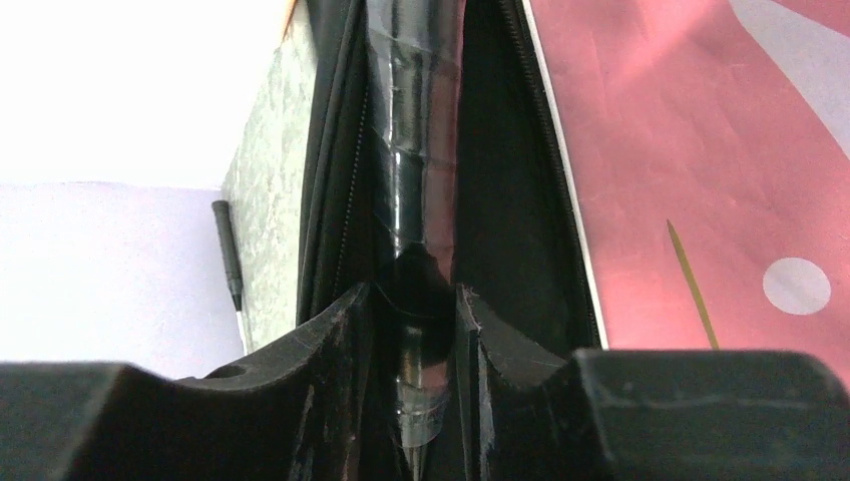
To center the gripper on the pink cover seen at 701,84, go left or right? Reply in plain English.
Aligning the TCP with the pink cover seen at 701,84 requires a shift to the right.
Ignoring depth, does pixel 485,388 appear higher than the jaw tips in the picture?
No.
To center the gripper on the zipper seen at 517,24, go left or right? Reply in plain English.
Aligning the TCP with the zipper seen at 517,24 requires a shift to the right.
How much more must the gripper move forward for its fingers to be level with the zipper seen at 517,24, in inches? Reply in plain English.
Counting only the direction the gripper points, the zipper seen at 517,24 is ahead of the jaw tips by 4.0 in.
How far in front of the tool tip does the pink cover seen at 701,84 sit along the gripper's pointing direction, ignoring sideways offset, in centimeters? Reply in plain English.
The along-axis distance from the fingertips to the pink cover seen at 701,84 works out to 4.0 cm.
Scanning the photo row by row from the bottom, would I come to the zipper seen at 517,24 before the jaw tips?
No.
